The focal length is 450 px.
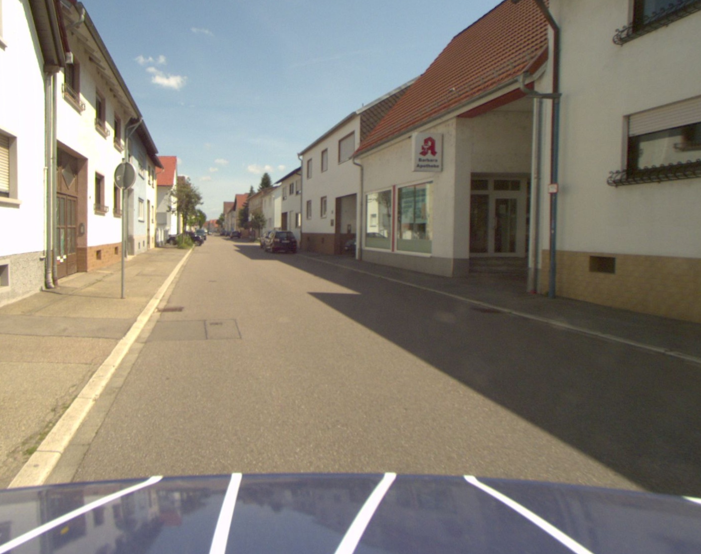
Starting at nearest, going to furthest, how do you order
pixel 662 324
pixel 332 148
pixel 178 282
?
1. pixel 662 324
2. pixel 178 282
3. pixel 332 148

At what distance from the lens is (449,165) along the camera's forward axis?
15.5 m

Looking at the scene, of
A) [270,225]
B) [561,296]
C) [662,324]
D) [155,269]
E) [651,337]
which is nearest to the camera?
[651,337]

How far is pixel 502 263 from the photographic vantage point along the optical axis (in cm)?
1643

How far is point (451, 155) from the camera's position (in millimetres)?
15385

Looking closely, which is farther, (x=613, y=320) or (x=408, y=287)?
(x=408, y=287)

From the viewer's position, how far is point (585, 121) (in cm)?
1061

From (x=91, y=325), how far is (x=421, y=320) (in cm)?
601

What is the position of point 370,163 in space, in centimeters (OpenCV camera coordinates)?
(65, -538, 2202)

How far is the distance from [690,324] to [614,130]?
3.72 m

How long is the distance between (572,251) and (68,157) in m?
12.9

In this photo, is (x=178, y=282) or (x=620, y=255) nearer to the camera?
(x=620, y=255)

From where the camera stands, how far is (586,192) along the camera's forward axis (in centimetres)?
1068

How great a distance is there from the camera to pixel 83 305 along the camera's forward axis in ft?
27.9

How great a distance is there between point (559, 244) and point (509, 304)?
1.66m

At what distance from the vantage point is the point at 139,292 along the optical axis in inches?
422

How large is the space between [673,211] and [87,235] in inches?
548

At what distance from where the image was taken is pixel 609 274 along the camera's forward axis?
1063 cm

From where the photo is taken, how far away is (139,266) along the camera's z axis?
685 inches

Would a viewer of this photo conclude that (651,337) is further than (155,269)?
No

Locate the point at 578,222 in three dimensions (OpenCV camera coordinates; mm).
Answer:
(4489, -1193, 10961)

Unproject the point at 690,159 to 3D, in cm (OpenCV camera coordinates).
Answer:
(702, -260, 1186)

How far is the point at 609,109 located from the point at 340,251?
60.2 ft
